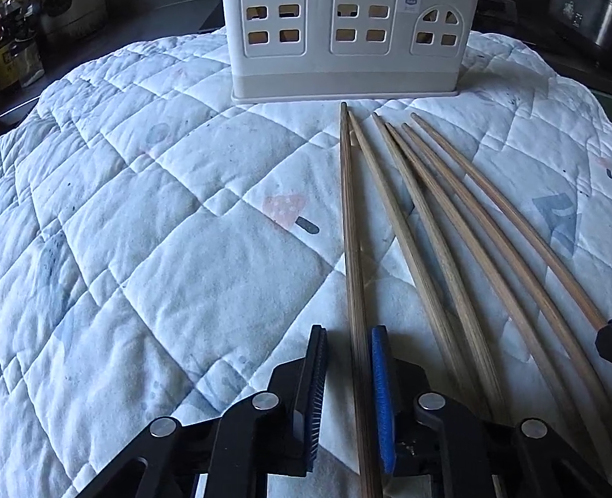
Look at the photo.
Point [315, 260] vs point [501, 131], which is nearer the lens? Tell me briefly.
Should be point [315, 260].
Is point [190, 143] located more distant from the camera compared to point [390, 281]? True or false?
true
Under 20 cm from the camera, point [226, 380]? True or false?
true
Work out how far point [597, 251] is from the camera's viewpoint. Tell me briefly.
Looks like 14.5 cm.
